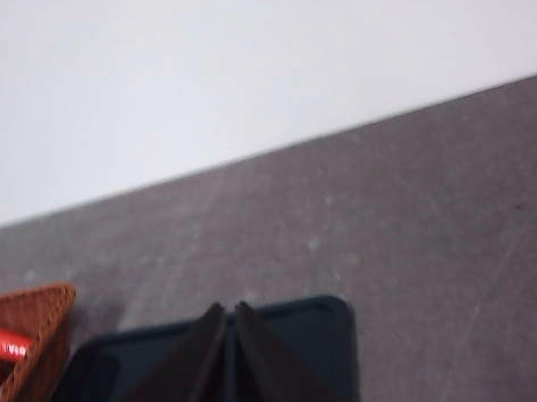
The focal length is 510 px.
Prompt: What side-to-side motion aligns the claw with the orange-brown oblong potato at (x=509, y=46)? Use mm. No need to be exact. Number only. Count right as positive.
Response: No orange-brown oblong potato visible.

Prompt: how far r the fingers from the black tray at (x=311, y=345)
Use mm. No need to be exact. Number only.
Response: 309

Prompt: how much to move the arm left or right and up or down so it lines up with the basket at (x=25, y=361)
Use mm. No need to be exact. Number only. Count right and down as positive.
Response: -168, 214

